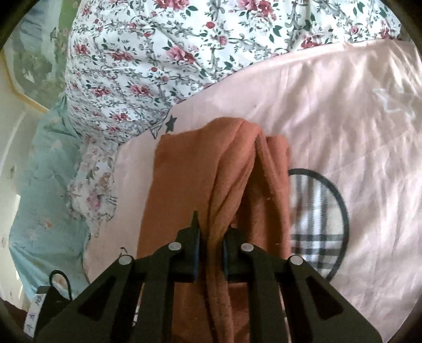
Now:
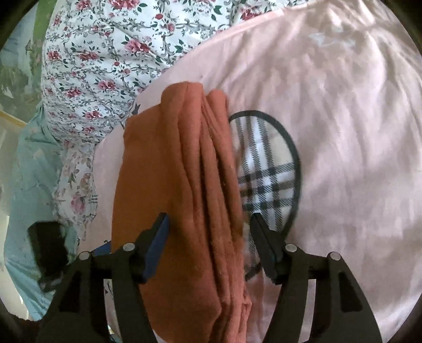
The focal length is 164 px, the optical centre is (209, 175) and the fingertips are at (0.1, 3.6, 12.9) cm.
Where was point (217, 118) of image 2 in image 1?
[277, 168]
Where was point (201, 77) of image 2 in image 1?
[254, 107]
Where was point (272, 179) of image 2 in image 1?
[321, 244]
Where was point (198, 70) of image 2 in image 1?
[251, 96]
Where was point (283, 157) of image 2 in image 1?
[336, 229]
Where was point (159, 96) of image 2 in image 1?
[202, 120]
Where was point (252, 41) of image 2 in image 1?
[314, 77]
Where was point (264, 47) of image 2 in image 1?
[329, 91]
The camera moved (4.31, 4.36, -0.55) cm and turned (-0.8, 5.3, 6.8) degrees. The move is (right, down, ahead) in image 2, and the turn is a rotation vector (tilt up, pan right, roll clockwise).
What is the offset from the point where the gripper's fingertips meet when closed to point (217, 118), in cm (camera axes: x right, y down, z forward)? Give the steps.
Match in image 1: (277, 168)
Lens distortion: too large to triangulate
Depth by eye ≈ 14.8 cm
Right of the camera ≈ 0.8 cm
Down from the camera ≈ -5.4 cm
Offset = (right, down, depth) − fingertips = (0.8, -5.4, 14.8) − (0.1, 3.6, 12.9) = (0.7, -9.0, 1.9) cm
Would closing now pinch that exact spot? no
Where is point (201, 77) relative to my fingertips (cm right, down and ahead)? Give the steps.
Match in image 1: (254, 107)
Lens distortion: too large to triangulate
Depth by eye ≈ 21.3 cm
Right of the camera ≈ -1.2 cm
Down from the camera ≈ -14.6 cm
Offset = (right, down, depth) − fingertips = (-1.2, -14.6, 21.3) − (0.1, 3.6, 12.9) = (-1.3, -18.2, 8.4) cm
Would closing now pinch that exact spot? no
